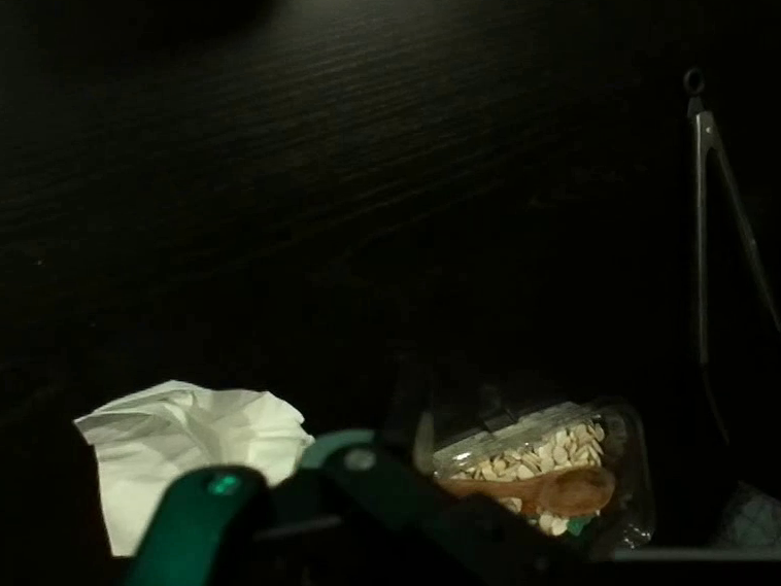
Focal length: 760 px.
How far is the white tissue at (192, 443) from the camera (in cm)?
48.9
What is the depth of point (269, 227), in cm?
51.9
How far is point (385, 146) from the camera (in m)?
0.540
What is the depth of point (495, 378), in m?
0.609
